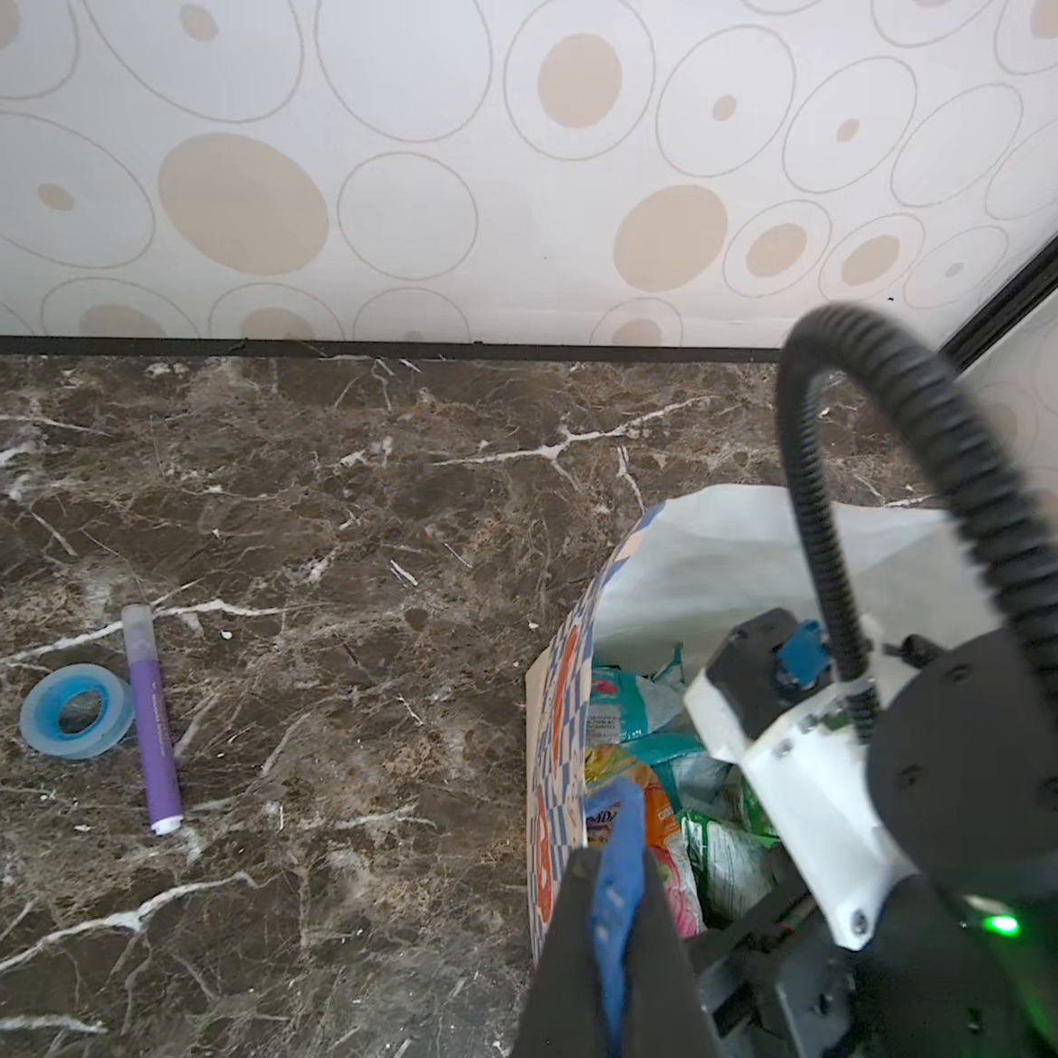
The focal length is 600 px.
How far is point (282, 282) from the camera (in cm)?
48.8
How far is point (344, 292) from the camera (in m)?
0.510
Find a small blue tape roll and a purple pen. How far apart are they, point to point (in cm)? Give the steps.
Small blue tape roll: pixel (76, 680), depth ≈ 36.0 cm
Purple pen: pixel (137, 616), depth ≈ 38.6 cm
Gap across the image ≈ 3.6 cm
Depth gap = 38.6 - 36.0 = 2.6 cm
Straight-line distance = sqrt(gap across the image^2 + depth gap^2) = sqrt(3.6^2 + 2.6^2) = 4.4 cm
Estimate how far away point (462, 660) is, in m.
0.439
